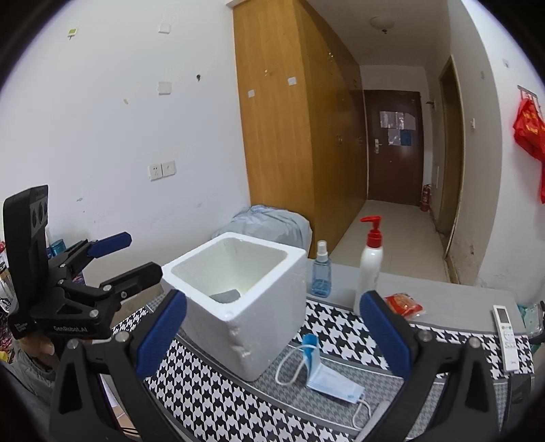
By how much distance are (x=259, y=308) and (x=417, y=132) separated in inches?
148.79

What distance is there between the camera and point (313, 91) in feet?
4.03

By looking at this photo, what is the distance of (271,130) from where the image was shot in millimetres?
1410

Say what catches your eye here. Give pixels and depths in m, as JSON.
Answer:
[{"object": "blue face mask", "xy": [327, 374], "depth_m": 0.254}]

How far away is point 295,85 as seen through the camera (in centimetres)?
116.3

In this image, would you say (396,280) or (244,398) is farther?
(396,280)

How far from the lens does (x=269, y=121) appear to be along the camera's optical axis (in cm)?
139.1

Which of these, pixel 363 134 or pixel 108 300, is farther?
pixel 363 134

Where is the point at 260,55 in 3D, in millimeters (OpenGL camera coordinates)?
(-91, 1336, -1166)

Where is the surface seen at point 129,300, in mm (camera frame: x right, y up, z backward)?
(-851, -409, -975)

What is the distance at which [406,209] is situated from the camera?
2920mm

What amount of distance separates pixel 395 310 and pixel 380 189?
3566 mm

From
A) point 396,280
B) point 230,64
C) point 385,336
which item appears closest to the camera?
point 385,336

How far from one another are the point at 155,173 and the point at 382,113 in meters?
3.51

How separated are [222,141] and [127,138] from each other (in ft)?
2.36

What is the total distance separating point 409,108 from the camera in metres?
2.46

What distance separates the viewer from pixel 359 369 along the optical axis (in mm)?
260

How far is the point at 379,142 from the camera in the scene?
3.03m
